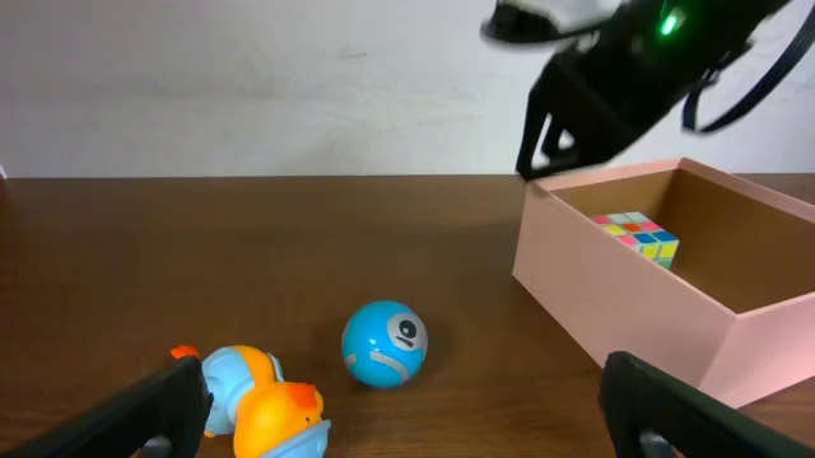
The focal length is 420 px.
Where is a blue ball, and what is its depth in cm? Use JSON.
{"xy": [383, 335], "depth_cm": 26.0}
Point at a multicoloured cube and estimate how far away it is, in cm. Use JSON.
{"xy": [629, 227], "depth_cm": 37.7}
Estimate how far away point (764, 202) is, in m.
0.352
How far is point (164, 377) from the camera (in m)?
0.080
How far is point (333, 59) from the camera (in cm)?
53.5
